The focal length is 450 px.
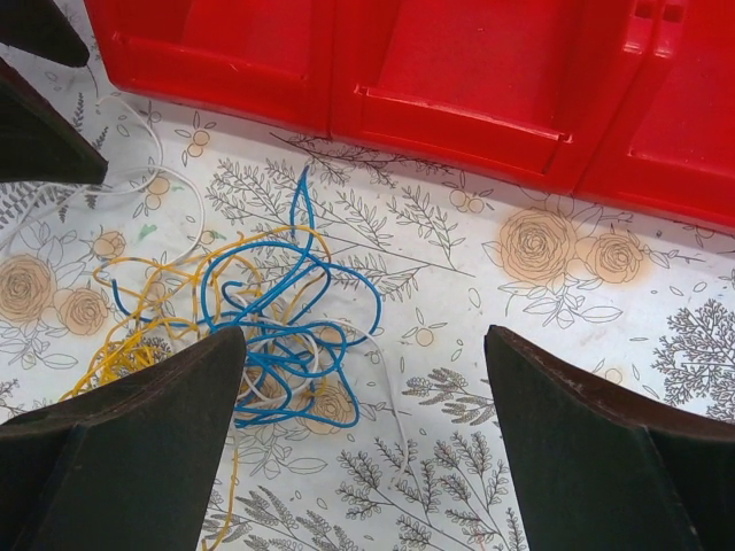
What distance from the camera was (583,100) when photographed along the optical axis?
192mm

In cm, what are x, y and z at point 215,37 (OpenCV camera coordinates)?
(-8.9, -14.2, 26.0)

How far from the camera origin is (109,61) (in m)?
0.225

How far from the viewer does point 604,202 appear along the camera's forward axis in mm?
215

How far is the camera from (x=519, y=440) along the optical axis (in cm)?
11.7

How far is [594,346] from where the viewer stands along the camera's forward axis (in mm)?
231

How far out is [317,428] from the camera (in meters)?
0.236

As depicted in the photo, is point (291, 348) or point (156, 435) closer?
point (156, 435)

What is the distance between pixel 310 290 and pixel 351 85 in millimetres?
105

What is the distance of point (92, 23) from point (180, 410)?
0.693 feet

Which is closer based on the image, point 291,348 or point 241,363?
point 241,363

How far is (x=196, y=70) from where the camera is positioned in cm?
21.4

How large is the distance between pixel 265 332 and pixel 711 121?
26.1 centimetres

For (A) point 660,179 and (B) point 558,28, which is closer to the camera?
(A) point 660,179

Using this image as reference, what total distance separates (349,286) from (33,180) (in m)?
0.151

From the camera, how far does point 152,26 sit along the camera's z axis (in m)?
0.235

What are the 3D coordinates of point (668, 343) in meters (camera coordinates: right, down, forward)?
(0.154, 0.032, 0.228)
